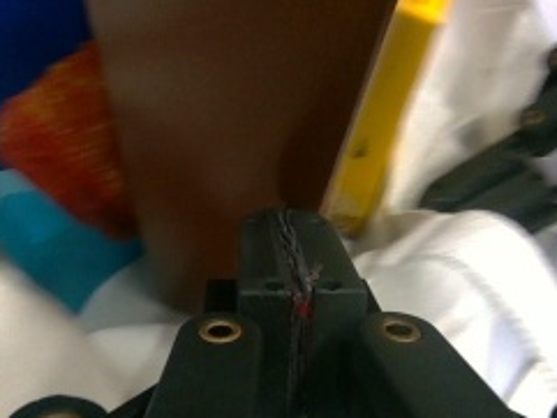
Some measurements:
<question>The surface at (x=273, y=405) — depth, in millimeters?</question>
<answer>78 mm</answer>
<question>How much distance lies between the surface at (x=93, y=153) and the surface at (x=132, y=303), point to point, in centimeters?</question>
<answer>7.5 cm</answer>
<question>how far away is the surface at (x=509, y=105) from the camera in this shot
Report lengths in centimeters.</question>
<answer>19.8 cm</answer>
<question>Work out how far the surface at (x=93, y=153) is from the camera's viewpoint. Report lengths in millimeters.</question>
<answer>137 mm</answer>
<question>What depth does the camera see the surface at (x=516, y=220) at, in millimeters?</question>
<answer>170 mm</answer>
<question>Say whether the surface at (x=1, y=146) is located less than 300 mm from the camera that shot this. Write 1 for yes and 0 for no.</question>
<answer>1</answer>
